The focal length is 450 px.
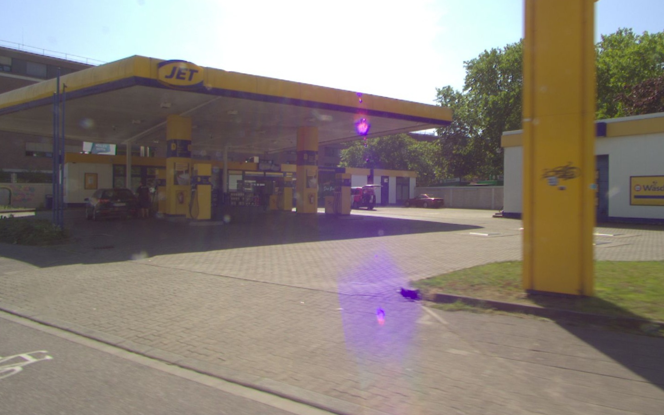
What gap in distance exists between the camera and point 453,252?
37.0 feet

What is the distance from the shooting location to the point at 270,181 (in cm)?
4442

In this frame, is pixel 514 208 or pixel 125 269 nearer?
pixel 125 269

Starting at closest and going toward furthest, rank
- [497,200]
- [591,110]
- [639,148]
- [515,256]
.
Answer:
[591,110] → [515,256] → [639,148] → [497,200]

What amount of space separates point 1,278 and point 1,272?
80 cm

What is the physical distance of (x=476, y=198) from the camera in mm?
41085

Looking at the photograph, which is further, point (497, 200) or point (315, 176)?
point (497, 200)

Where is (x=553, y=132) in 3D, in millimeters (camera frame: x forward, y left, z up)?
(5592, -2862, 930)

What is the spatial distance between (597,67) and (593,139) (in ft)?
2.80

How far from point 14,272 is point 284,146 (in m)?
26.6

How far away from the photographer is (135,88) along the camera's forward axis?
15992 mm

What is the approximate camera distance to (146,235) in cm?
1522

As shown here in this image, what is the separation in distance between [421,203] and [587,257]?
3826 centimetres

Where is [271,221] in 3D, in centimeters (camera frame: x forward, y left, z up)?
(1975, 256, -60)

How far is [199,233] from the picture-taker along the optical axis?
15671 millimetres

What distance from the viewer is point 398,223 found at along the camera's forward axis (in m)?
19.9

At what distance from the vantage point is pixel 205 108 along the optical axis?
1897cm

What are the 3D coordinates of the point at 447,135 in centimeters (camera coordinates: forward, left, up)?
(5655, -1485, 884)

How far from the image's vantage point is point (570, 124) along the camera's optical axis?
5.48 meters

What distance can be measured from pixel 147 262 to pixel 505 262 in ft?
24.5

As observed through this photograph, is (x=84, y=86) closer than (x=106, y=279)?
No

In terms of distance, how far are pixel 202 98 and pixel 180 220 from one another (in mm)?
5173

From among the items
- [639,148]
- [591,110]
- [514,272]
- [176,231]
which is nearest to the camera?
[591,110]
